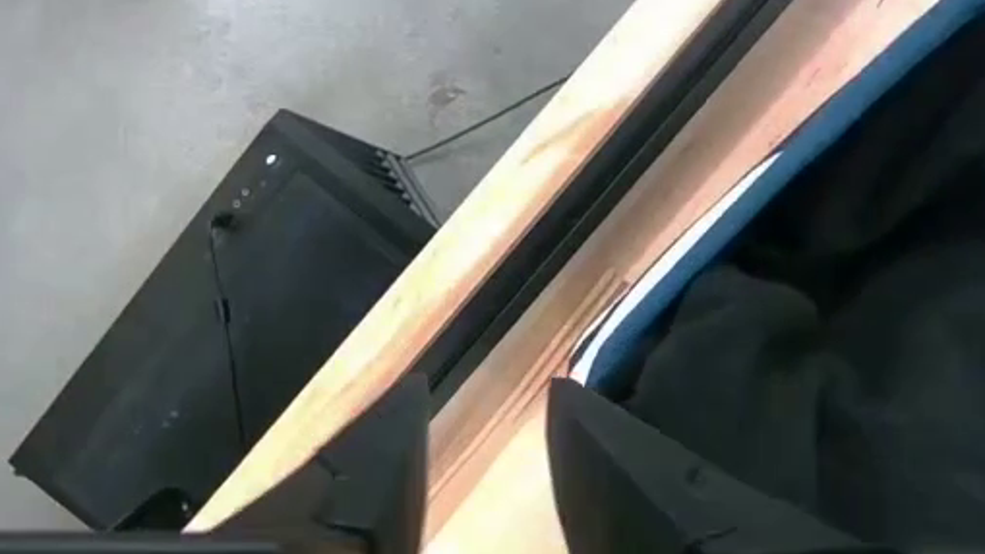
how far ahead of the gripper tips is the black cloth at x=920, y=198 along its axis
=> 3.2 cm.
Gripper needs to face the black cloth. What's the shift across and up/down?
=> 9.1 cm to the right; 3.3 cm up.
